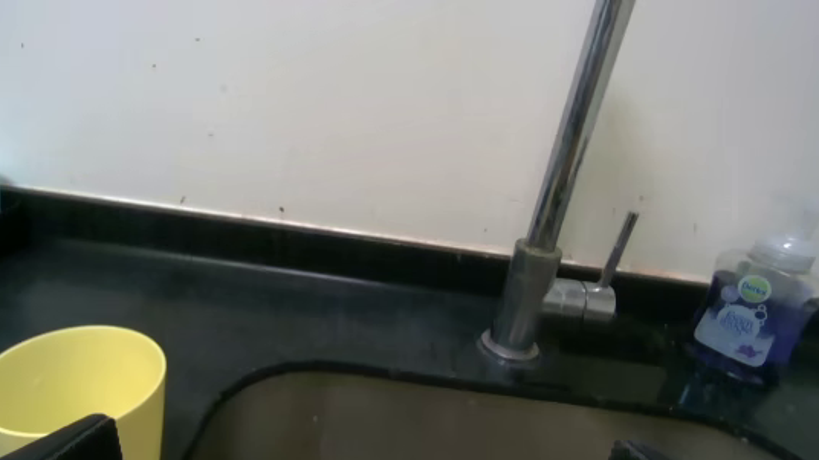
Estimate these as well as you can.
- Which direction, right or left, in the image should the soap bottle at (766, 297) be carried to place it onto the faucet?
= left
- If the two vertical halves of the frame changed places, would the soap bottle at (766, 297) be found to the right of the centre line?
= no
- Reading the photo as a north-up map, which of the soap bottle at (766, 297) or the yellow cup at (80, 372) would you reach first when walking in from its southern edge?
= the yellow cup
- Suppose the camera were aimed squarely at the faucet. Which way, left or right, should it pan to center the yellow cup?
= left
